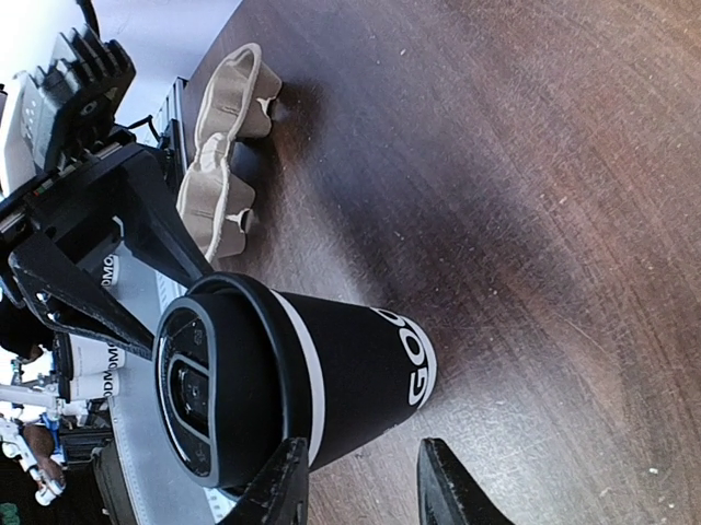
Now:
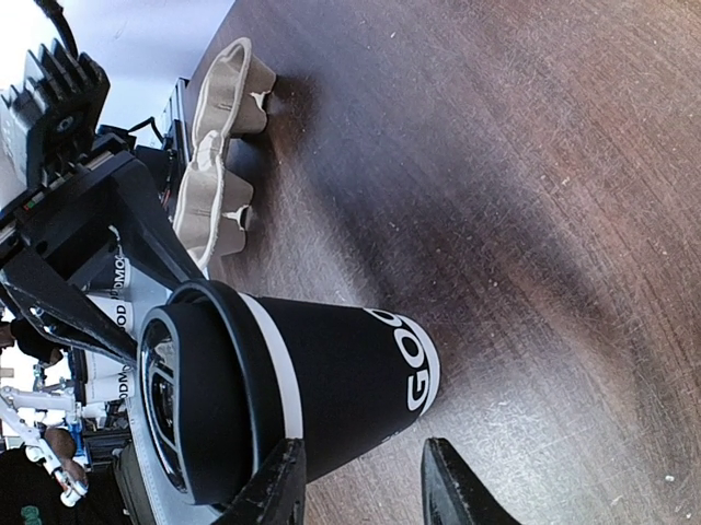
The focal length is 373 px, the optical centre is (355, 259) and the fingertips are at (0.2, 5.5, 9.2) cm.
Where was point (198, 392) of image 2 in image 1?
[233, 378]
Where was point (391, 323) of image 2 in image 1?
[396, 322]
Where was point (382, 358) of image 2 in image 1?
[389, 354]
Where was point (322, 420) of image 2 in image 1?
[336, 411]
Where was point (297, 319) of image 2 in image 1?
[316, 315]
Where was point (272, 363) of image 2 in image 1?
[302, 353]
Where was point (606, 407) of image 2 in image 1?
[595, 405]
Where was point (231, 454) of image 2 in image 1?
[258, 440]
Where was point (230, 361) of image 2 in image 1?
[262, 349]
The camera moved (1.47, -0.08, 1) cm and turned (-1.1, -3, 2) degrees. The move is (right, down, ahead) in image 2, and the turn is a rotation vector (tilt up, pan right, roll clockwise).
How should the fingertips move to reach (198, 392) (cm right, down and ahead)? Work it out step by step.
Match in image 1: (233, 378)
Lens distortion: too large to triangulate
Depth ≈ 9.1 cm
Right of the camera ≈ -4.3 cm
Down from the camera ≈ 3.6 cm
Offset = (right, down, depth) - fingertips = (-4.3, 3.6, 9.1) - (0.2, 5.5, 9.2) = (-4.5, -1.9, -0.1) cm
Between the fingers? maybe
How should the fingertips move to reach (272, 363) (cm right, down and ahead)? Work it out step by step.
Match in image 1: (302, 353)
Lens distortion: small
Corrected for the turn = (302, 353) rotated by (1.1, 3, -2) degrees = (325, 346)
Disparity in x = 325 - 272 = 53 px
Pixels from centre = 325 - 355 = -30 px
Depth = (focal length · move right - pixels from centre · move ahead) / disparity = (373 · 1.47 - (-30) · 1) / 53 = (548.31 - (-30)) / 53 = 578.31 / 53 = 10.9 cm
Right of the camera ≈ -2.6 cm
Down from the camera ≈ 3.2 cm
Offset = (right, down, depth) - fingertips = (-2.6, 3.2, 10.9) - (0.2, 5.5, 9.2) = (-2.8, -2.3, 1.7) cm
Between the fingers? no
